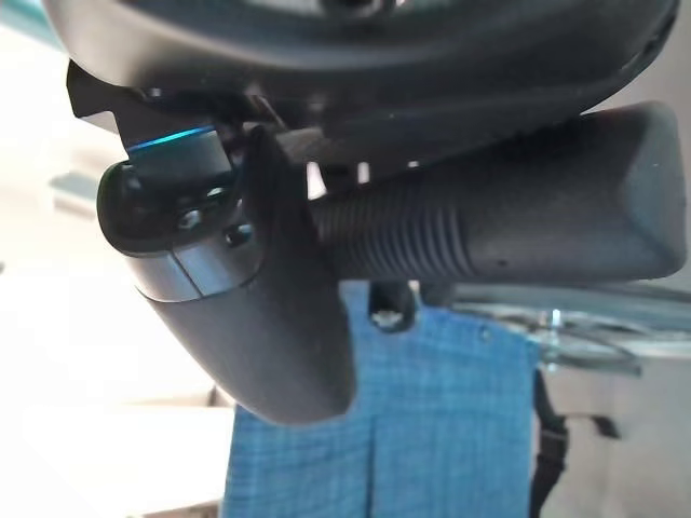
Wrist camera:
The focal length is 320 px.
(1) What is the distance between the point at x=180, y=253 and the point at x=379, y=258, measured point to point? Report lengths in cm. Just the number.
Solution: 4.1
(2) How far is the point at x=590, y=63 from me, looking through this camera? Report lengths in cm. Just the number.
Solution: 4.9
(3) What distance is there between the point at x=353, y=234 and the point at x=590, y=63? Report lengths in cm. Just the number.
Solution: 5.0
(4) Is the point at x=180, y=253 less than 4 cm from the camera?
Solution: No
(5) Depth estimate for the point at x=379, y=258, please. Report lengths in cm. Just the number.
Solution: 7.6
(6) The point at x=353, y=234 or the point at x=243, y=29: which one is farther away from the camera?
Solution: point at x=353, y=234
